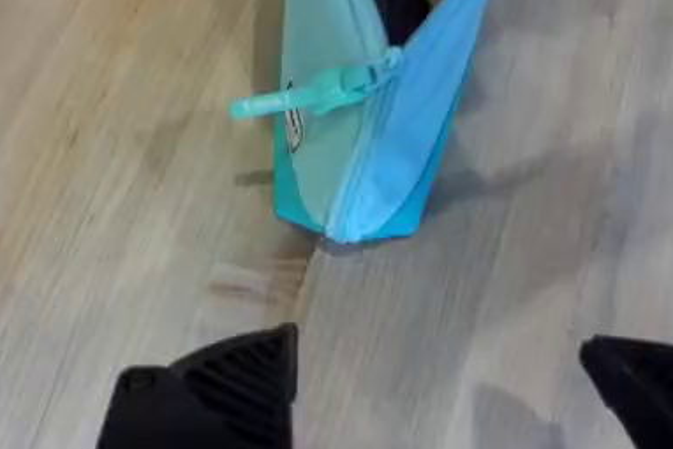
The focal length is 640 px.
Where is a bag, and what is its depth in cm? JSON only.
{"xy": [379, 48], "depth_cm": 26.5}
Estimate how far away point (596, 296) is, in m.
0.336
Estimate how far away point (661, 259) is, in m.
0.344
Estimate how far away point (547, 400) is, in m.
0.318
